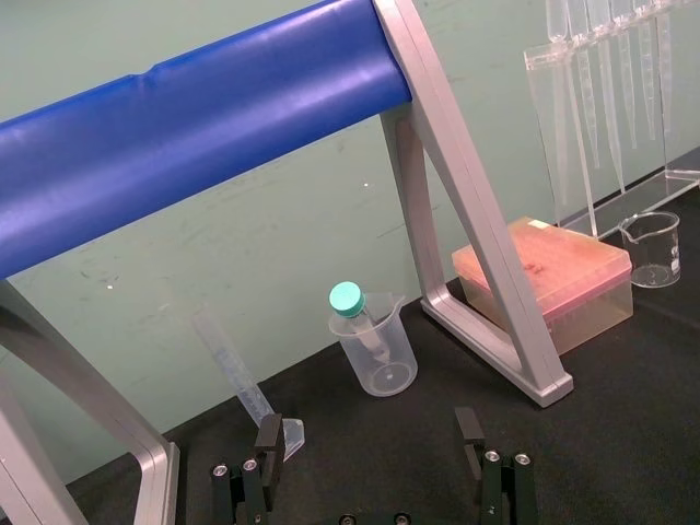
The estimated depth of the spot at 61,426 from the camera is 68.3 centimeters.
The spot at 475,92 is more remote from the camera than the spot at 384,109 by 42.0 centimeters.
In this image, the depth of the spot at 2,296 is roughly 27.7 centimeters.
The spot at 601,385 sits 26.4 centimeters from the camera.
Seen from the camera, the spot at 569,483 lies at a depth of 22.4 centimeters.
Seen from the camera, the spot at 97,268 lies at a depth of 62.0 centimeters.
